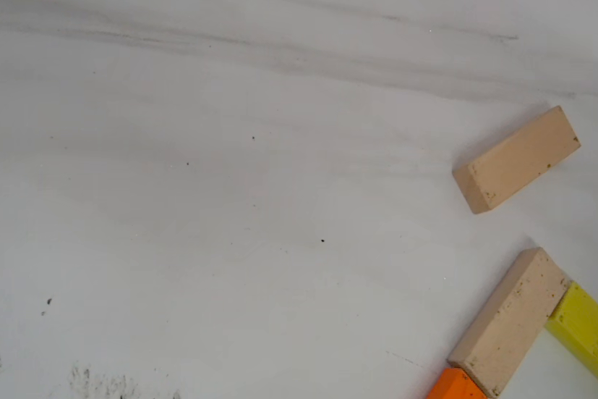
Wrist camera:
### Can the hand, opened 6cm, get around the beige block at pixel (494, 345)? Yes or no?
yes

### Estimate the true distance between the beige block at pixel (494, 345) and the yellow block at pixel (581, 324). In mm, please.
66

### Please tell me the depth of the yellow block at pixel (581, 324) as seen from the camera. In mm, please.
291

